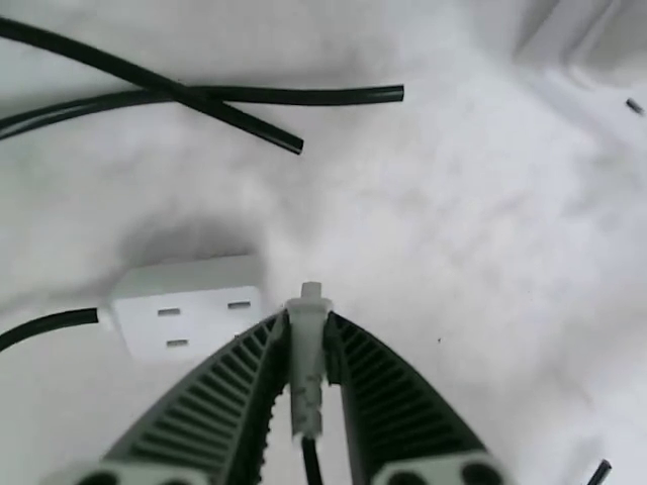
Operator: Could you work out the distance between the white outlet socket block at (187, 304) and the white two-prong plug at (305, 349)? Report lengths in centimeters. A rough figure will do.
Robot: 5 cm
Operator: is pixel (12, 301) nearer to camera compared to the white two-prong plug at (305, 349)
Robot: no
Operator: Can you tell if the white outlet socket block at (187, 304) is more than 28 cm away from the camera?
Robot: no
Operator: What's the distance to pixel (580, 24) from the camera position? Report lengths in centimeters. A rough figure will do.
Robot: 13 cm
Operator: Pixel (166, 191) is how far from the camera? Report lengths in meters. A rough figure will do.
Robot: 0.15 m
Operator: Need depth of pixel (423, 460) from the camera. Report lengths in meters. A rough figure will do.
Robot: 0.08 m
